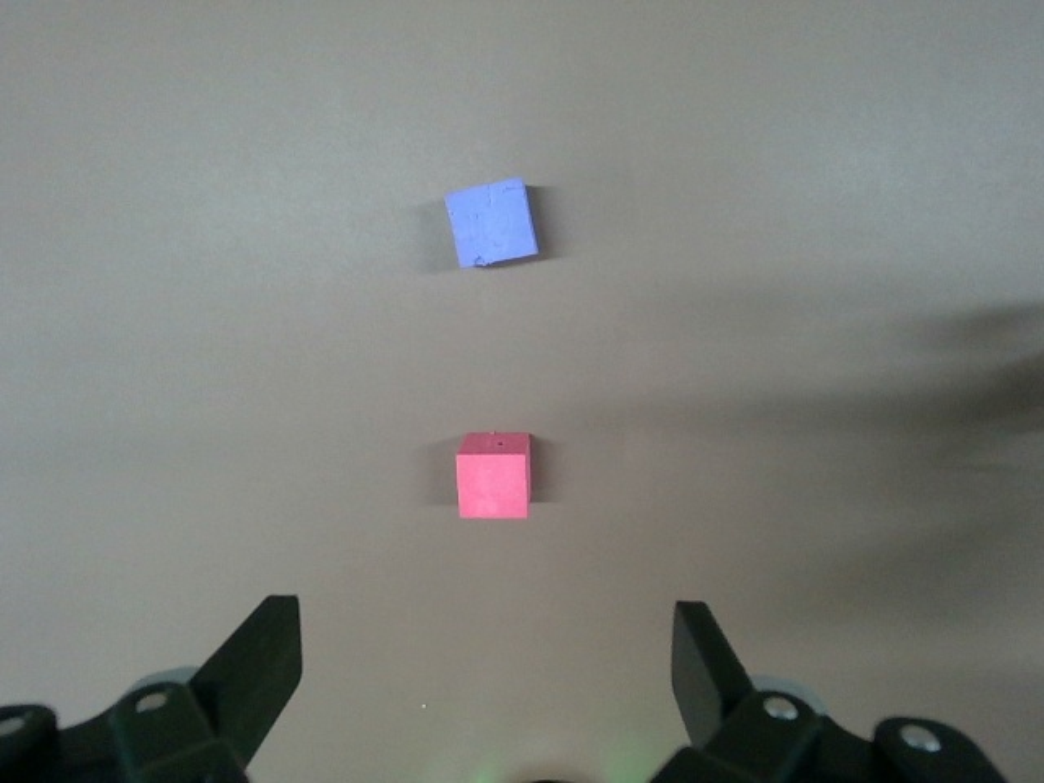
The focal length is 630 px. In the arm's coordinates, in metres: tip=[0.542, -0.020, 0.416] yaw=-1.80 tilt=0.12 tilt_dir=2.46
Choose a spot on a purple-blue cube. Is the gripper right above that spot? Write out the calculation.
Purple-blue cube: at (491, 222)
Going straight down, the gripper lands at: (541, 374)
Gap right in the picture ≈ -0.035 m
Gap up in the picture ≈ 0.131 m
Picture right, in the arm's axes = (cos(yaw), sin(yaw)) = (cos(-1.80), sin(-1.80)) = (-0.227, -0.974)
Picture up, in the arm's axes = (-sin(yaw), cos(yaw)) = (0.974, -0.227)
Move = gap right × picture right + gap up × picture up = -0.035 × (-0.227, -0.974) + 0.131 × (0.974, -0.227) = (0.136, 0.004) m
New position = tip + move = (0.542, -0.020) + (0.136, 0.004) = (0.678, -0.016) m
Length of the move = √(0.136² + 0.004²) = 0.136 m
Lined up (within 0.02 m)? 0.136 ≥ 0.02, so no
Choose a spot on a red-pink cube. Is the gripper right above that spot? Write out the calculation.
Red-pink cube: at (491, 475)
Going straight down, the gripper lands at: (541, 374)
Gap right in the picture ≈ -0.041 m
Gap up in the picture ≈ -0.078 m
Picture right, in the arm's axes = (cos(yaw), sin(yaw)) = (cos(-1.80), sin(-1.80)) = (-0.227, -0.974)
Picture up, in the arm's axes = (-sin(yaw), cos(yaw)) = (0.974, -0.227)
Move = gap right × picture right + gap up × picture up = -0.041 × (-0.227, -0.974) + (-0.078) × (0.974, -0.227) = (-0.067, 0.058) m
New position = tip + move = (0.542, -0.020) + (-0.067, 0.058) = (0.475, 0.038) m
Length of the move = √((-0.067)² + 0.058²) = 0.089 m
Lined up (within 0.02 m)? 0.089 ≥ 0.02, so no
